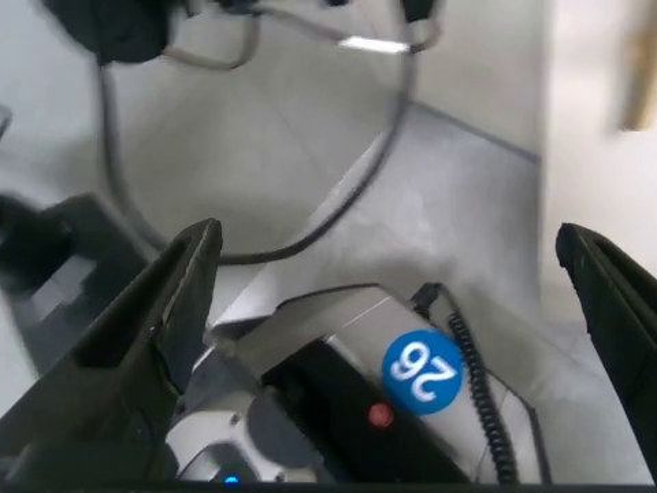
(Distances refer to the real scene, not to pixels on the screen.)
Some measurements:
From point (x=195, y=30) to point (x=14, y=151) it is 277 millimeters.
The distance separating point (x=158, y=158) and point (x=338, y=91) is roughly 347 millimeters.
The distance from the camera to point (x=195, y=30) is 630 millimeters.
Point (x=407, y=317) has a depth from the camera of 651 millimeters.
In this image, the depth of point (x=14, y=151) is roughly 590 millimeters.
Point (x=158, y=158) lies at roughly 697 millimeters from the camera.
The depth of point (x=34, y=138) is 594 millimeters.
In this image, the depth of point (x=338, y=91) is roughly 838 millimeters.
